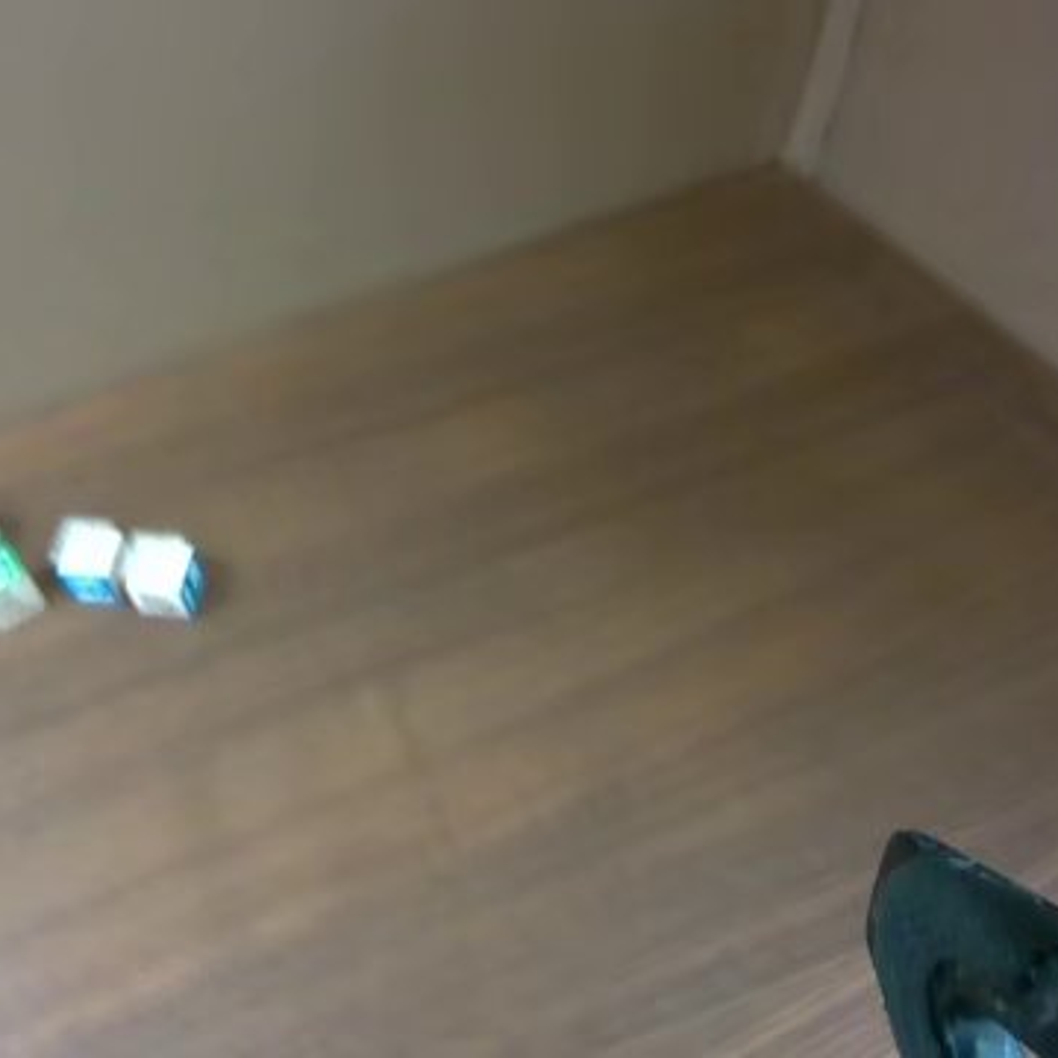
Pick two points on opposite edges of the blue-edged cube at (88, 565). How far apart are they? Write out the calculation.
Physical span ~ 4.8 cm
Opposite edges: (88, 518), (88, 603)
Span in pixels = 603 - 518 = 85 px
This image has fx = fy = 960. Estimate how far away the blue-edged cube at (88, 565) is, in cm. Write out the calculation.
Distance from the camera = focal length * physical span / span in pixels = 960 * 4.8 / 85 = 54.2 cm
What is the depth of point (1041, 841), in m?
0.432
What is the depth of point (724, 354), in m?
0.637
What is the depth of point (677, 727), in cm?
47.6
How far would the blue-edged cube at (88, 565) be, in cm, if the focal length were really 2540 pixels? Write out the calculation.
Distance from the camera = focal length * physical span / span in pixels = 2540 * 4.8 / 85 = 143.4 cm
